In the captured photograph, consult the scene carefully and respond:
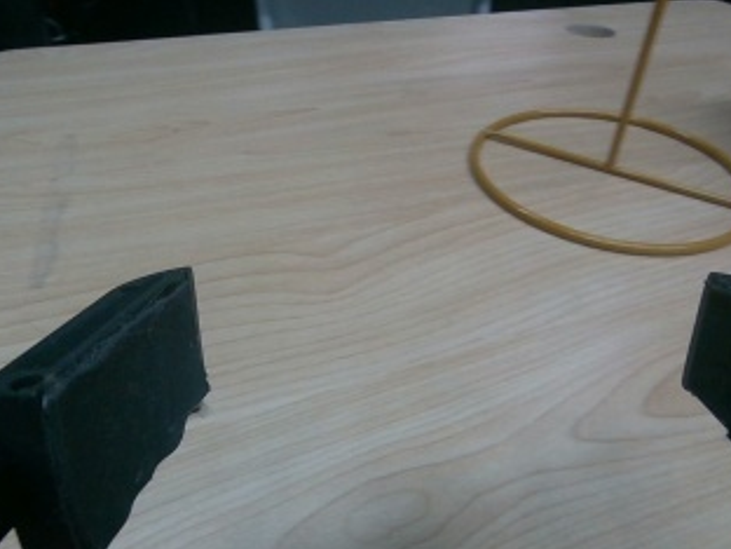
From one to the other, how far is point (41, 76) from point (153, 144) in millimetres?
171

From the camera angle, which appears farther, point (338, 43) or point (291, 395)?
point (338, 43)

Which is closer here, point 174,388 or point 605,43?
point 174,388

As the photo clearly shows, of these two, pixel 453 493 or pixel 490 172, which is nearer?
pixel 453 493

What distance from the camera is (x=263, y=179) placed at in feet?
0.950

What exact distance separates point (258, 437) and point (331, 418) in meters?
0.024

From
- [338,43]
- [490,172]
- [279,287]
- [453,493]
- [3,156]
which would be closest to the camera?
[453,493]

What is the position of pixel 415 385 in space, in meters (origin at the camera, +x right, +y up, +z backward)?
(0.018, -0.040, -0.180)

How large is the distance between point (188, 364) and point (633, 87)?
27.1cm

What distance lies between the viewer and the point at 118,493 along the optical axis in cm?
6.8

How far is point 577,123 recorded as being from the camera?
1.129 feet

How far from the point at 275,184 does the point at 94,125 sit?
0.493 ft

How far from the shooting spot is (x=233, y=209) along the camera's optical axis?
26.7 cm

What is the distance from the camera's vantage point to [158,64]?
433mm

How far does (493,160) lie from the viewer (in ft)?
0.989

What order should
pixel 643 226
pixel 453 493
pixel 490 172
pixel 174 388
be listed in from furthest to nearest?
pixel 490 172 → pixel 643 226 → pixel 453 493 → pixel 174 388

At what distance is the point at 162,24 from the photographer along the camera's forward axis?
63.88 inches

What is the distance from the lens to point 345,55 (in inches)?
17.77

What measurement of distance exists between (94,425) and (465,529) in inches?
4.46

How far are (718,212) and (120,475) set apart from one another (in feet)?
0.975

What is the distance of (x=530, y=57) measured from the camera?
1.474 feet

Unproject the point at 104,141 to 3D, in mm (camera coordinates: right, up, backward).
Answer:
(-162, 83, -326)

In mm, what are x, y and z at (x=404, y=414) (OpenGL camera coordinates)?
(13, -47, -171)
